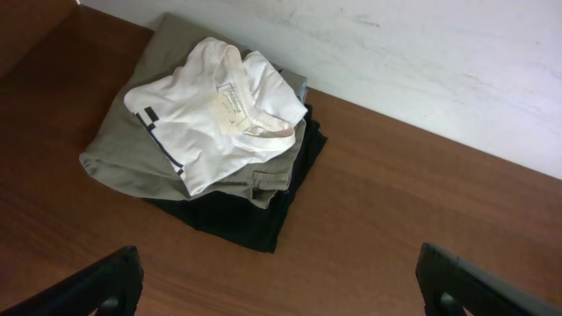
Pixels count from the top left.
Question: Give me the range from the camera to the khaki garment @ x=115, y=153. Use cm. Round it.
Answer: 38 centimetres

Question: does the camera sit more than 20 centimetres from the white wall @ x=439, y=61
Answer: yes

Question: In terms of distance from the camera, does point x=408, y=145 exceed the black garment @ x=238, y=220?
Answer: yes

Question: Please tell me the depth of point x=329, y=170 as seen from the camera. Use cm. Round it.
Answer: 50 centimetres

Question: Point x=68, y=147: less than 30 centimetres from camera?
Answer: no

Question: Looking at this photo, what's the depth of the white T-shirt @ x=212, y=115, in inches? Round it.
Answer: 16 inches

